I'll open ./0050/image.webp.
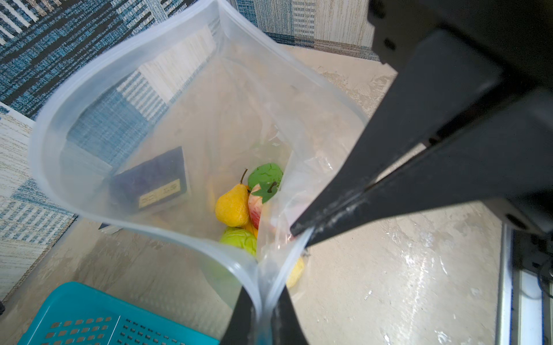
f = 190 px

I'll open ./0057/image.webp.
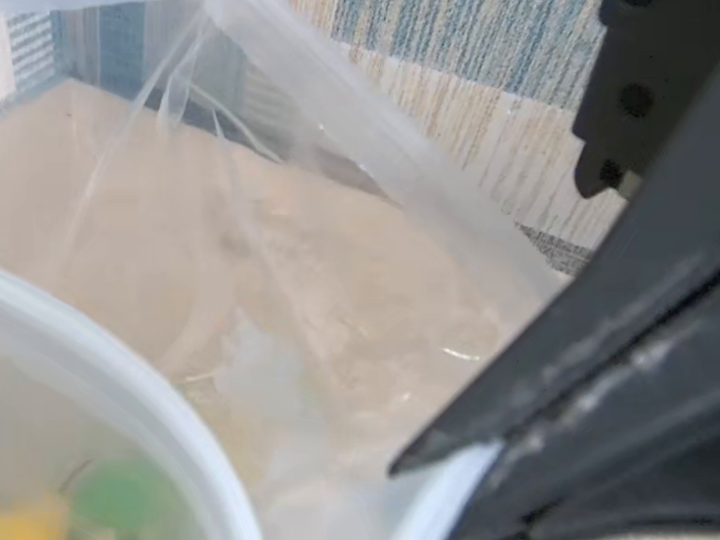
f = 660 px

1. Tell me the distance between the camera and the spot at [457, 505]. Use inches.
3.3 inches
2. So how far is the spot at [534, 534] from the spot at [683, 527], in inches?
1.2 inches
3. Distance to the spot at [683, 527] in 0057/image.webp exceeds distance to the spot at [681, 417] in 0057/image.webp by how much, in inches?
1.1 inches
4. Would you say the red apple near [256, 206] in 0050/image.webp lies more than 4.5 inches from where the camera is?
yes
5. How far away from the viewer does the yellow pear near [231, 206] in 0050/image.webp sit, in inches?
11.4 inches
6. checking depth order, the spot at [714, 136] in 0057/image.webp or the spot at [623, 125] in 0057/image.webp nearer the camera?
the spot at [714, 136] in 0057/image.webp
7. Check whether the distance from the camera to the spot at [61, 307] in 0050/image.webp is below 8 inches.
no
